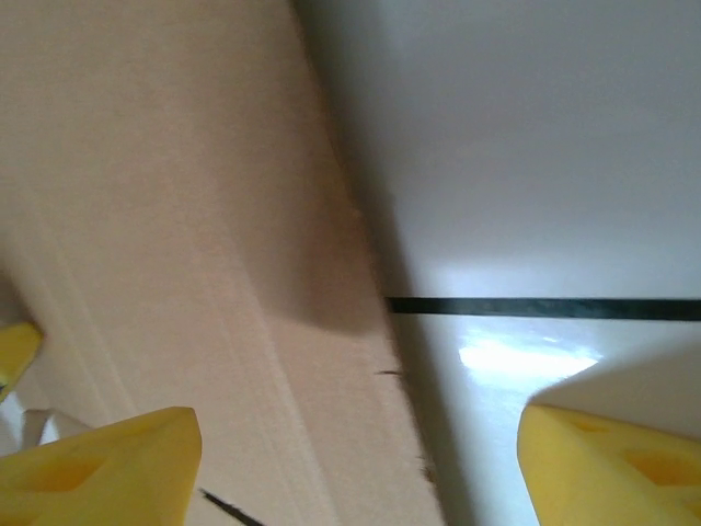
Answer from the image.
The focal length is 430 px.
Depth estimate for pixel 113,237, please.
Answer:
~174 millimeters
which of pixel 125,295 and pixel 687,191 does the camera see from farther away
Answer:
pixel 125,295
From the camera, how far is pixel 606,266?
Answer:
~71 millimeters
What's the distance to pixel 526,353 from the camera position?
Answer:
~86 millimeters
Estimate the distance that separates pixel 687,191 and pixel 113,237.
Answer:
~182 millimeters
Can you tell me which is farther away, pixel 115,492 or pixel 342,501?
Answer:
pixel 342,501
